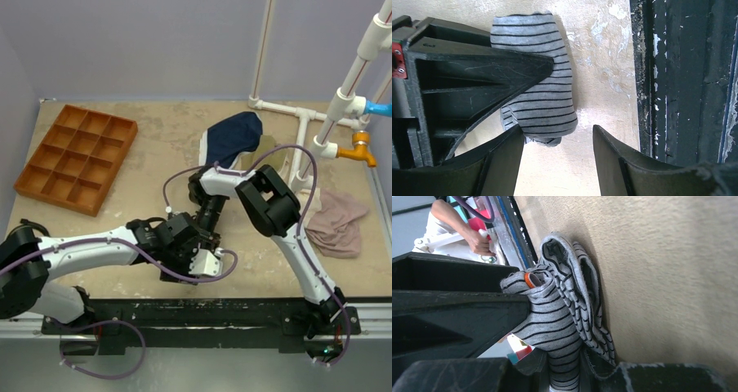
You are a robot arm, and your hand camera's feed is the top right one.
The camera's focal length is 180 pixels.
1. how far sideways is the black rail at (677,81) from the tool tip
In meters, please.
Right 0.105 meters.
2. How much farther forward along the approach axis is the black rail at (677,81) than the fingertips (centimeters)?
3.3 centimeters.
